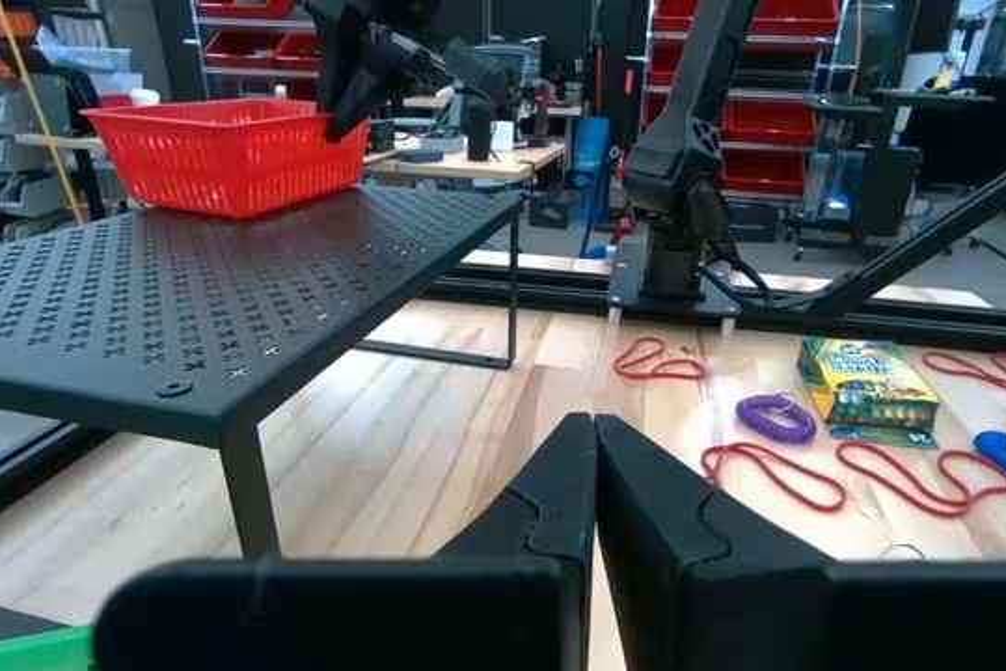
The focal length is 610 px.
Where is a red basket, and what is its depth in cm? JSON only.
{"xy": [226, 157], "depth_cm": 33.1}
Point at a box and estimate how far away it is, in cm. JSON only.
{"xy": [876, 399], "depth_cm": 41.8}
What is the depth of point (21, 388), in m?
0.181
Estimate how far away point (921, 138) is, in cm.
348.6
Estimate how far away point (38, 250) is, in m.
0.291
